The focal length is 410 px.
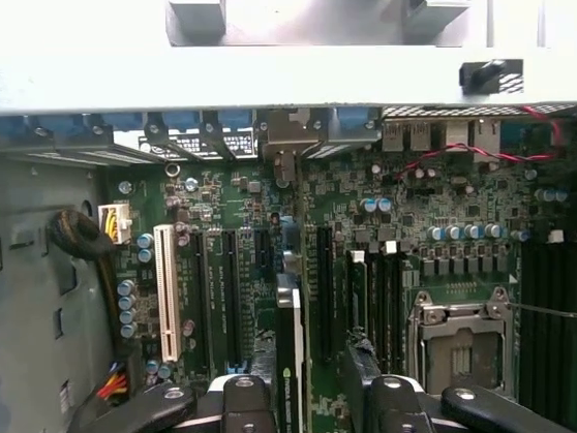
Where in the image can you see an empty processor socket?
(459, 350)

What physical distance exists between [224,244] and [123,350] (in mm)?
93

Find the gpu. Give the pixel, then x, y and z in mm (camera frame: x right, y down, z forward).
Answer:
[291, 372], at (1, 75, 193)

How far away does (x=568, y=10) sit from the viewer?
292 millimetres

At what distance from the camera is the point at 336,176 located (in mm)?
268

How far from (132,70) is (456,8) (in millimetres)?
216

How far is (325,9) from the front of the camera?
27.6cm

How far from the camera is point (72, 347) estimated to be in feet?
0.708

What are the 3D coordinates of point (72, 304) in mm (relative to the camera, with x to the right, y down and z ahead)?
(-117, 48, 219)

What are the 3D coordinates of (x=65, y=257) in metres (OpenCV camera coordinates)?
(-0.118, 0.022, 0.214)

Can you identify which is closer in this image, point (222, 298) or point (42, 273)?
point (42, 273)

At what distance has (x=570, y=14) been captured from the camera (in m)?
0.292

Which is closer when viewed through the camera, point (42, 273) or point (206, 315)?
point (42, 273)

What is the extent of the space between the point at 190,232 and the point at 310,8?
0.555 feet

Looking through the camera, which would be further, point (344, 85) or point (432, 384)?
point (432, 384)

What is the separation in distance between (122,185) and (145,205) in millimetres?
18

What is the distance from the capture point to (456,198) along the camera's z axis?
274 millimetres

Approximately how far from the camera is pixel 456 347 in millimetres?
279

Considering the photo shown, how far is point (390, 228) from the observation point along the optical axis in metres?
0.269
